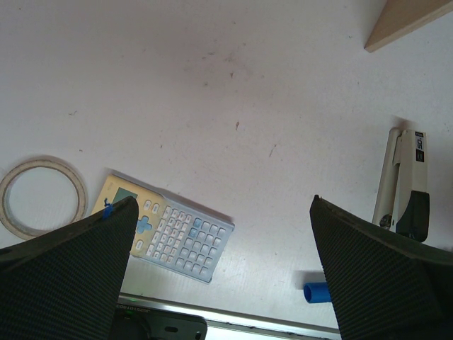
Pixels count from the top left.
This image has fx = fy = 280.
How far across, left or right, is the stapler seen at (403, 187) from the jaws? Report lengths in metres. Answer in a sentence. The lateral offset of the stapler seen at (403, 187) from the gripper fingertips is 0.229 metres right.
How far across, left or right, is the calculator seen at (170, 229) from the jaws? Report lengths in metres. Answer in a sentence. The lateral offset of the calculator seen at (170, 229) from the gripper fingertips is 0.064 metres left.
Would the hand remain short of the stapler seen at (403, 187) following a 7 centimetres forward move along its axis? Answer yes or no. yes
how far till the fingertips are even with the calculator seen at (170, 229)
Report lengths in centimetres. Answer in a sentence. The along-axis distance from the fingertips to the calculator seen at (170, 229) works out to 7.4 centimetres.
